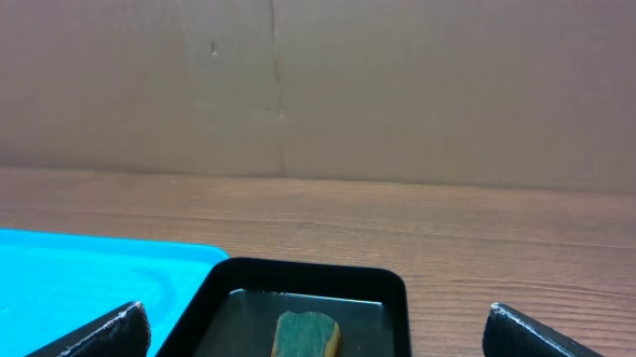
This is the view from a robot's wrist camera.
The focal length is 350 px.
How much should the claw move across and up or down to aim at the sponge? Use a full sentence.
The end effector points straight at the sponge after shifting 0.6 cm left and 14.8 cm down.
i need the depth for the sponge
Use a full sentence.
The scene depth at the sponge is 27.8 cm.
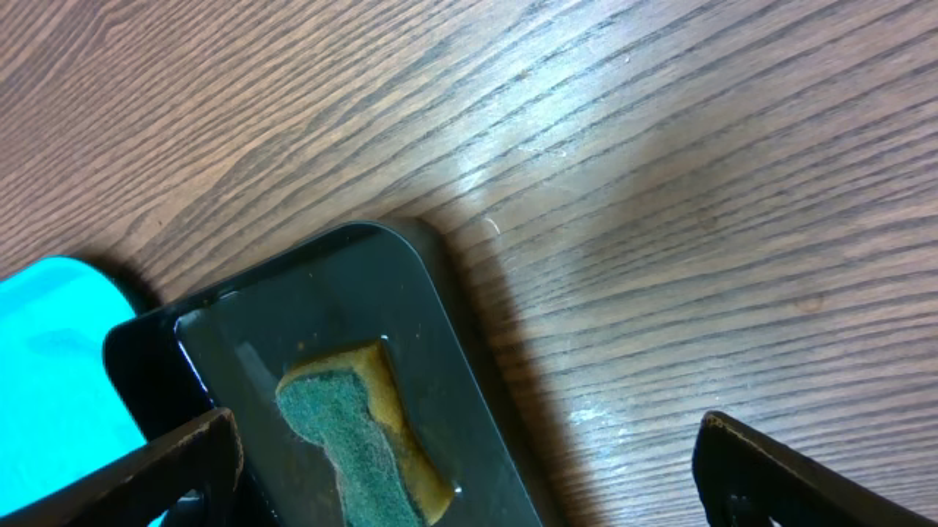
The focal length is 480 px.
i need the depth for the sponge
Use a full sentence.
The scene depth at the sponge is 21.4 cm.
